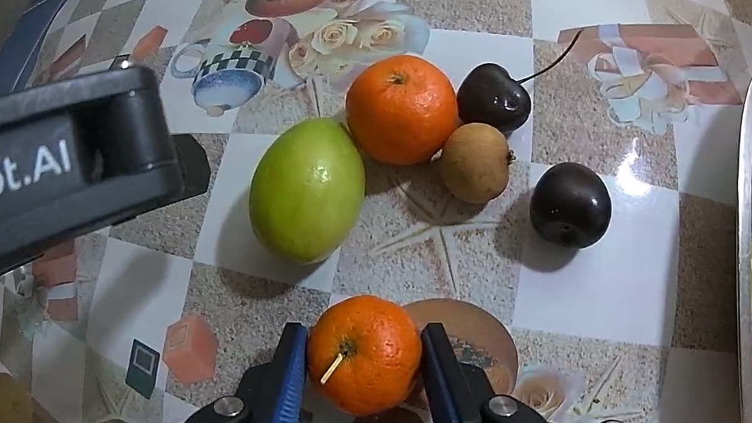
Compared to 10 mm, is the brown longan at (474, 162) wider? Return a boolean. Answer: true
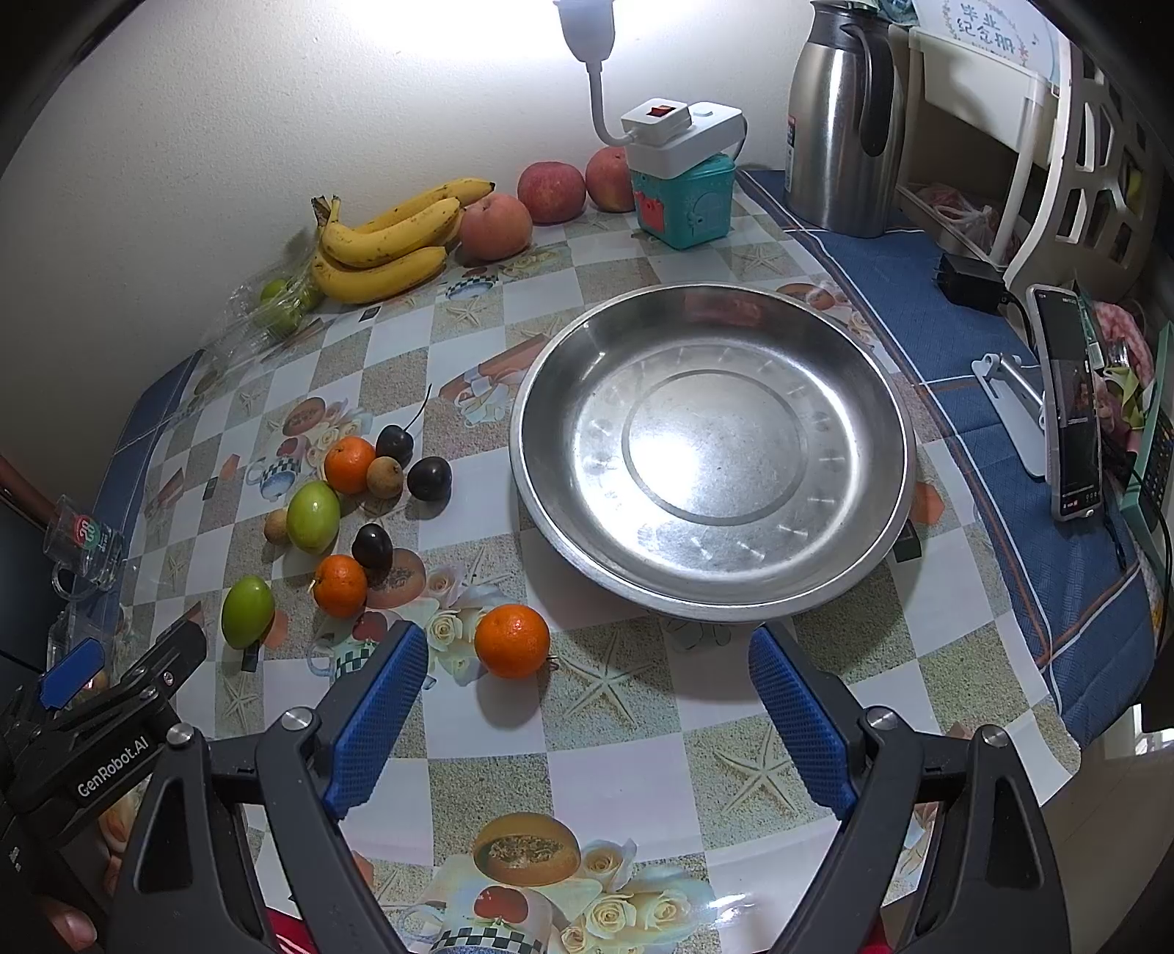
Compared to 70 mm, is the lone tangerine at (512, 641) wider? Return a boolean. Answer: false
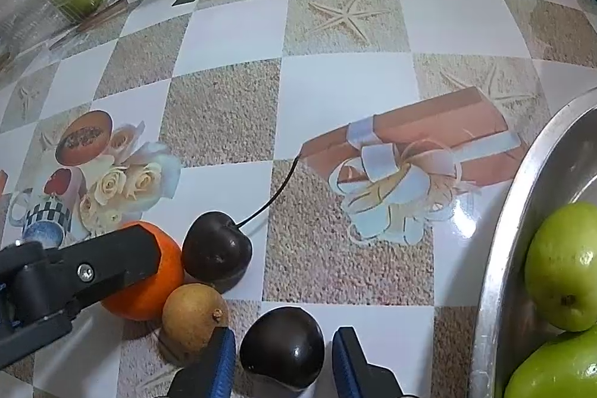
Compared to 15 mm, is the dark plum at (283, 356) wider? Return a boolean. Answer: true
